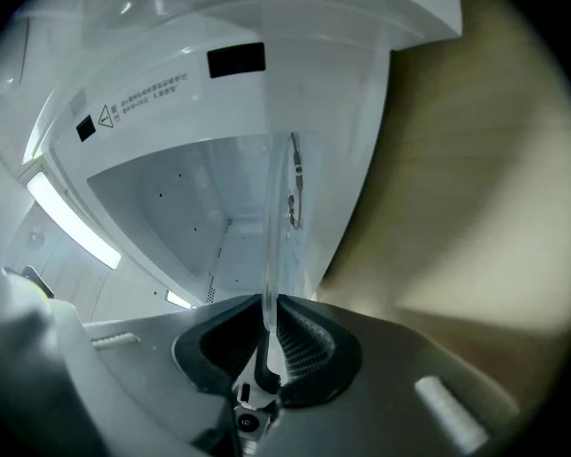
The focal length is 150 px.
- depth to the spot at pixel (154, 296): 199.6 centimeters
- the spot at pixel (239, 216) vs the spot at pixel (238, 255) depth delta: 9.7 centimeters
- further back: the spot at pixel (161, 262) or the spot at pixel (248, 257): The spot at pixel (248, 257)
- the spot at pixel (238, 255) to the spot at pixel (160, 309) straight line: 327.7 centimeters
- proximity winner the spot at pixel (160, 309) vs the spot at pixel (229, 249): The spot at pixel (229, 249)
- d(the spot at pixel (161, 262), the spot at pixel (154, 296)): 315.7 centimeters
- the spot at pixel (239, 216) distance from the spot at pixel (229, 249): 12.8 centimeters
